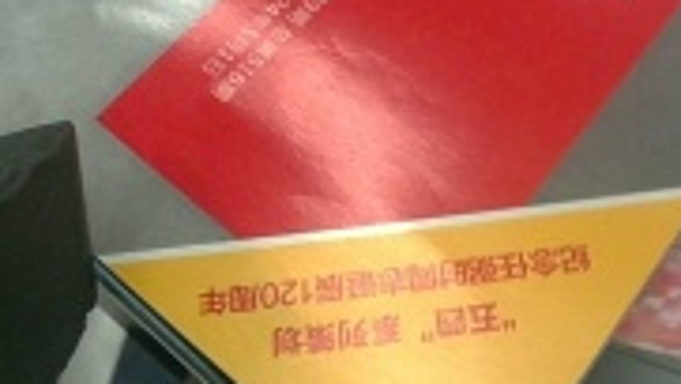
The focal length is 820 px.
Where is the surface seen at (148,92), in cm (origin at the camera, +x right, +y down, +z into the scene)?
(-2.3, -1.2, 10.1)

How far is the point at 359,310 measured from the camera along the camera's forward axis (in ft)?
0.292

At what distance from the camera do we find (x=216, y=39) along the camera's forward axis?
103mm

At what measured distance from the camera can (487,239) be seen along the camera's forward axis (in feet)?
0.295

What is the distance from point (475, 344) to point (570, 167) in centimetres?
2.2

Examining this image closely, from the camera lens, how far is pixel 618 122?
93 millimetres

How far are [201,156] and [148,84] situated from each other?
0.012 meters

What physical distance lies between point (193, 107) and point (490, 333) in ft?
0.143

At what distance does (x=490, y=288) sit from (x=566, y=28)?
3.4 centimetres

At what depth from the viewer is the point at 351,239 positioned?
9.2 cm

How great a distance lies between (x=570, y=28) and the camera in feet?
0.322

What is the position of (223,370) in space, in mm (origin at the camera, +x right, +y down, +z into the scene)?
(-12, 18, 89)

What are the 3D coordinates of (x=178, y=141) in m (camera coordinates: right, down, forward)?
(-0.019, -0.006, 0.098)

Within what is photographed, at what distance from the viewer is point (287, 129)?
9.7cm

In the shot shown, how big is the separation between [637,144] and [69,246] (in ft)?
0.203

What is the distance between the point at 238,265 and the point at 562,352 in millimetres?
36

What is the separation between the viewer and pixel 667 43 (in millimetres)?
96

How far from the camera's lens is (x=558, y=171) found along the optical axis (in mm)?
92
